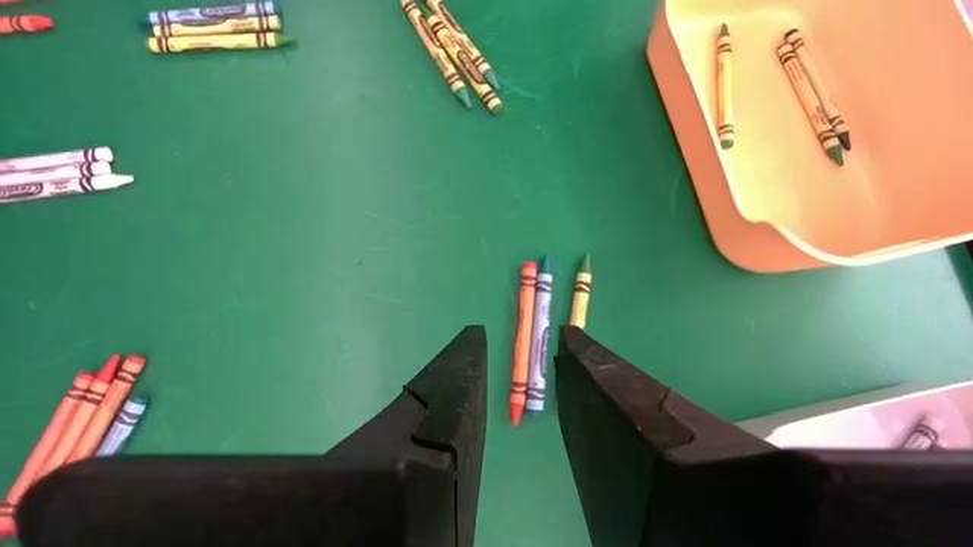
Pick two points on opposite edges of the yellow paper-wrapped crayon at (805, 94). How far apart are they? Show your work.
Actual size ~ 9.0 cm
Opposite edges: (781, 46), (841, 164)
Apparent size = sqrt((841 - 781)**2 + (164 - 46)**2) = 132 px
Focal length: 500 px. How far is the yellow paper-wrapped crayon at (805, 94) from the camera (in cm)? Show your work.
Depth = focal length * actual size / apparent size = 500 * 9.0 / 132 = 34.1 cm
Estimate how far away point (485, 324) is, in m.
0.287
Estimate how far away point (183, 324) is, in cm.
27.7
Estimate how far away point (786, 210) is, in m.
0.310
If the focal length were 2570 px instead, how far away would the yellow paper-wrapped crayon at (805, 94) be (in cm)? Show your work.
Depth = focal length * actual size / apparent size = 2570 * 9.0 / 132 = 175.2 cm
